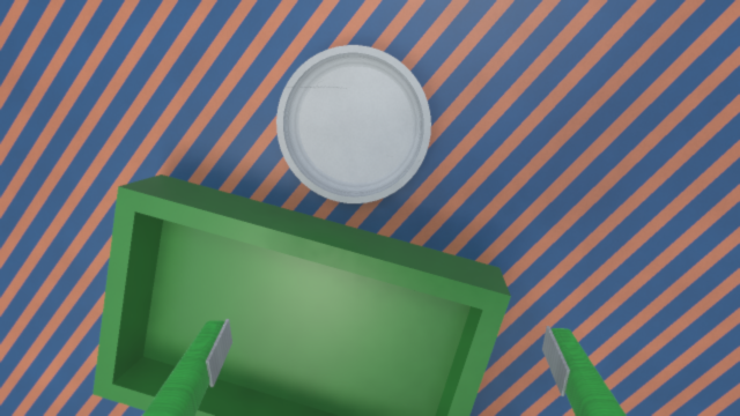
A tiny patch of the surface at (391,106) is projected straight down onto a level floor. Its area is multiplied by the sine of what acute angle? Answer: approximately 90°
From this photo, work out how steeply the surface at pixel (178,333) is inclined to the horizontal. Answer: approximately 0°
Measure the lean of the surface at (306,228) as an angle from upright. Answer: approximately 0°
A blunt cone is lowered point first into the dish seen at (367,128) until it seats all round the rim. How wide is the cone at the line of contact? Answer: approximately 6.0 cm
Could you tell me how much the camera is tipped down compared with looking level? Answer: approximately 76°
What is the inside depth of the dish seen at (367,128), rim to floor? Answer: approximately 0.8 cm
